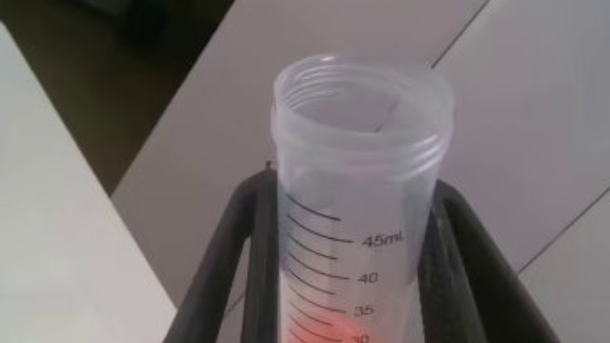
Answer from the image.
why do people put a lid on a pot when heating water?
It traps heat and steam, so the water boils sooner.
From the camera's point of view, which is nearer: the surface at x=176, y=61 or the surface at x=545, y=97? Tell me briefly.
the surface at x=545, y=97
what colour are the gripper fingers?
The gripper fingers are black.
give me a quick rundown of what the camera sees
A translucent plastic tube with an open top is upright between two gripper fingers. There's a reddish tint low down in it. Behind it are plain pale grey and white surfaces, with a dark area at the upper left.
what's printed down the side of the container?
black graduation lines with numbers
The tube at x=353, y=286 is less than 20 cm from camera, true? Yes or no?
Yes.
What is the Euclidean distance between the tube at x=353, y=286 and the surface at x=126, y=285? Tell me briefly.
roughly 34.5 cm
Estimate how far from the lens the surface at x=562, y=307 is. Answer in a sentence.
That's 83.4 cm.
